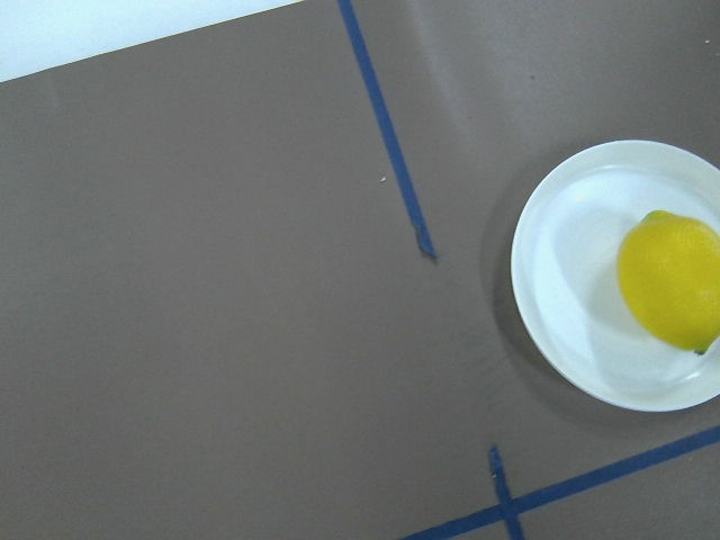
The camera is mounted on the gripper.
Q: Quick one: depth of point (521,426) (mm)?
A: 355
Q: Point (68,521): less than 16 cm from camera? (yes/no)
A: No
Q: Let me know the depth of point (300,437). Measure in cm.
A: 35.1
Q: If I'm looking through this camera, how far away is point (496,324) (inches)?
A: 14.5
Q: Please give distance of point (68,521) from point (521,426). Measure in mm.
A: 305
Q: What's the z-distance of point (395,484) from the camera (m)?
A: 0.346
